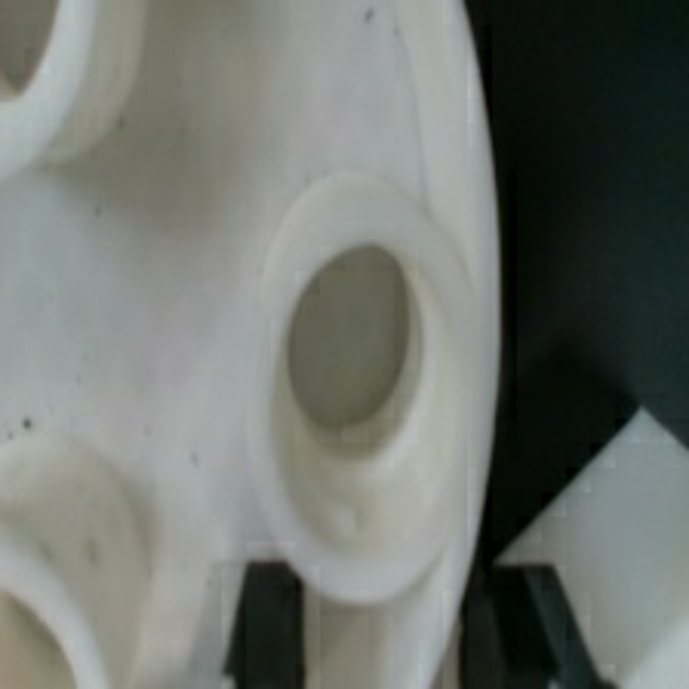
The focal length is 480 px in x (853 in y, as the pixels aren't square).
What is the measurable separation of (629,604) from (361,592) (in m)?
0.05

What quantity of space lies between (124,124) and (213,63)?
0.01 metres

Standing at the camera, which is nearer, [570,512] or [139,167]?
[139,167]

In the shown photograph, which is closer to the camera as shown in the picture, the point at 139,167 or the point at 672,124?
the point at 139,167

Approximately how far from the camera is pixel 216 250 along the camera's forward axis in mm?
75

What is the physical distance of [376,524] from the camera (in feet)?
0.24

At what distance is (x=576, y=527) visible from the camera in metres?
0.10

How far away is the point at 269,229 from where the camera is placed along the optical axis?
0.245 feet

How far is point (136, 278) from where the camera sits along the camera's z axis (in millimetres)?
74

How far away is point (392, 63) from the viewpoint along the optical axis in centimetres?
7.2

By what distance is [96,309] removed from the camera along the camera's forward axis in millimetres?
74

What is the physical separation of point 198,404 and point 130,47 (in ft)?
0.10

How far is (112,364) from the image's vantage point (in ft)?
0.25

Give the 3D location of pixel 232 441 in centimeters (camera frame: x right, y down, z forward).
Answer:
(-1.9, 0.9, 7.9)

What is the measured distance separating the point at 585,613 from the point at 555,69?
0.183ft

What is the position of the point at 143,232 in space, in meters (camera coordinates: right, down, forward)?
(-0.031, -0.009, 0.073)

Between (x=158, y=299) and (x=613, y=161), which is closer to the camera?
(x=158, y=299)
